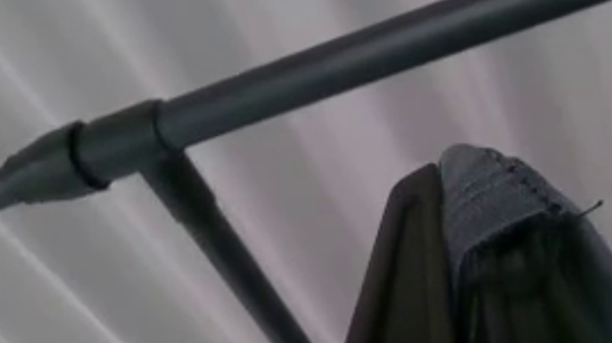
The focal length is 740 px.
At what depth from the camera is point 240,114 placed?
32.2cm

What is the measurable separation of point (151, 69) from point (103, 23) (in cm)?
8.4

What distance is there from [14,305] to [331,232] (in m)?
0.550

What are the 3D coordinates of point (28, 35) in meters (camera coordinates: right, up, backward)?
(-0.353, 0.173, -1.000)

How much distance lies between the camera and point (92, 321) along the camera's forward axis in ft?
4.333

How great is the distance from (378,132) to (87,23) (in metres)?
0.423

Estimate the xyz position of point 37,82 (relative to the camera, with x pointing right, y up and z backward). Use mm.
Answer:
(-358, 117, -1046)

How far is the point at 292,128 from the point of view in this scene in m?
1.098

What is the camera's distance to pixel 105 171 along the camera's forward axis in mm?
330

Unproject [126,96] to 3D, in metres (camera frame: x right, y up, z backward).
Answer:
(-0.241, 0.100, -1.047)

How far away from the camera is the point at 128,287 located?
128.6 centimetres

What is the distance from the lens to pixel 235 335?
1369mm

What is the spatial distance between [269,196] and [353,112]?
0.202 metres

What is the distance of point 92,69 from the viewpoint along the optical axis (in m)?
1.033

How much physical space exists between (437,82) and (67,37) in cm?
49.9

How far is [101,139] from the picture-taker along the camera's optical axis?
32.7 cm

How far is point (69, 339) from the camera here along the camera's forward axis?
1.343m

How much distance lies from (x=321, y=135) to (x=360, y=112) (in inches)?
2.77
